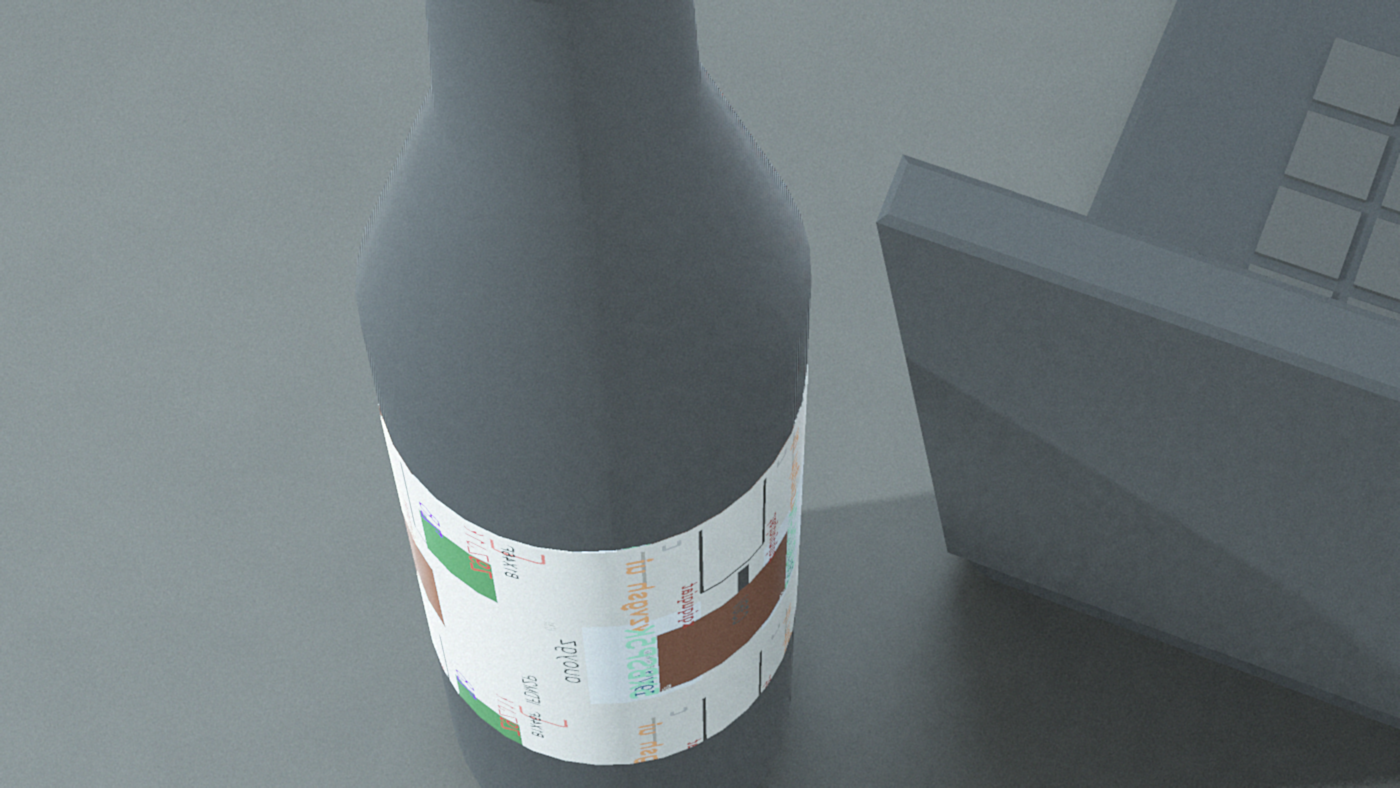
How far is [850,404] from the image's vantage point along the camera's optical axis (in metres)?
0.500

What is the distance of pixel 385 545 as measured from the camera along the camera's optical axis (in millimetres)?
486

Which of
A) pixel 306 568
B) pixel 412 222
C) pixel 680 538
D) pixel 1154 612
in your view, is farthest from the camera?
pixel 306 568

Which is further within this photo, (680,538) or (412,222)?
(680,538)

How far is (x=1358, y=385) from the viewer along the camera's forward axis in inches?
10.68

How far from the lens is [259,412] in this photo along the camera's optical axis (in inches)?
19.68

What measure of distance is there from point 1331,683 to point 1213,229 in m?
0.096

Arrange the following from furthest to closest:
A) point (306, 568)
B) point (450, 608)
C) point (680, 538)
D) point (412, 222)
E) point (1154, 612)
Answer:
point (306, 568) → point (1154, 612) → point (450, 608) → point (680, 538) → point (412, 222)

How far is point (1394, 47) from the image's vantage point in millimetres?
524

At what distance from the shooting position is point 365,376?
50.4 centimetres

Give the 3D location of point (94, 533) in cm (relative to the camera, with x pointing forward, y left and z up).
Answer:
(48.8, 11.0, -2.5)

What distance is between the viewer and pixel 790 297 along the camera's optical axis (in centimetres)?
34.3

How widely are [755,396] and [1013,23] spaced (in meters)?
0.223

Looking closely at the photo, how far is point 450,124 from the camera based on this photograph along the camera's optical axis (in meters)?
0.308

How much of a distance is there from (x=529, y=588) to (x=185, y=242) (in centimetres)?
17.8

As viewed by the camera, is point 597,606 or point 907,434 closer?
point 597,606

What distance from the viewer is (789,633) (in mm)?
430

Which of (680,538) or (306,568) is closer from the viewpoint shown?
(680,538)

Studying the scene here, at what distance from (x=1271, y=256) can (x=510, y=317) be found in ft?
0.723

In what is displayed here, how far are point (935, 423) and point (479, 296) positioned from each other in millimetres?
78

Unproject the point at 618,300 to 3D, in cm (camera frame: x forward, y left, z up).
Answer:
(32.0, 1.0, 1.1)

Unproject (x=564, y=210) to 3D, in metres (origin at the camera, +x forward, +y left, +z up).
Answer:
(0.310, 0.016, 0.021)

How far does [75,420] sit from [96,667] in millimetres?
51
